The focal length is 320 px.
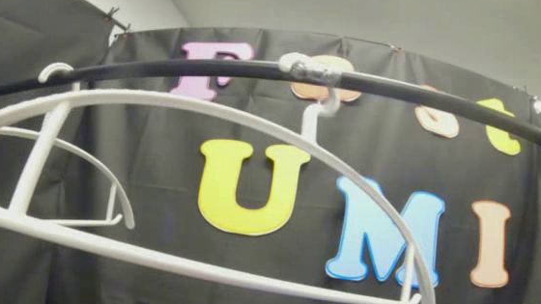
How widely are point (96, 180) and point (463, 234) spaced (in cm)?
118.8

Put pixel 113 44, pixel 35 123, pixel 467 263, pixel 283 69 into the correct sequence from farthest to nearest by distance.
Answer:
1. pixel 113 44
2. pixel 35 123
3. pixel 467 263
4. pixel 283 69

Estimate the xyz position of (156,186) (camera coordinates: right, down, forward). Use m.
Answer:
(-0.371, 0.120, 0.957)

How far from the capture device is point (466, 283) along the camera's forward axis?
0.678 meters

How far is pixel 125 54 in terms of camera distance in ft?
4.089

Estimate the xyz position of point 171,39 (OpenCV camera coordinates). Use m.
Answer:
(-0.409, -0.611, 1.278)

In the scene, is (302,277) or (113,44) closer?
(302,277)

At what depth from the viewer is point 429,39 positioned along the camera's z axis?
2.211 metres

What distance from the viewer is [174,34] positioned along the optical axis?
1292 millimetres

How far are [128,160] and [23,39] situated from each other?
0.712 metres

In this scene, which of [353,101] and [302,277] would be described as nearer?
[302,277]

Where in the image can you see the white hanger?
[181,197]

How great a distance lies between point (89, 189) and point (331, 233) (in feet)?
2.670

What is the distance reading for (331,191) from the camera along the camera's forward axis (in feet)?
2.887

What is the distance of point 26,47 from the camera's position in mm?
825

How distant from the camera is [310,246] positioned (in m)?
0.813

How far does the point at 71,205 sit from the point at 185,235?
1.497 ft

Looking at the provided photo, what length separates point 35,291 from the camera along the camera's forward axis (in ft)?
2.328
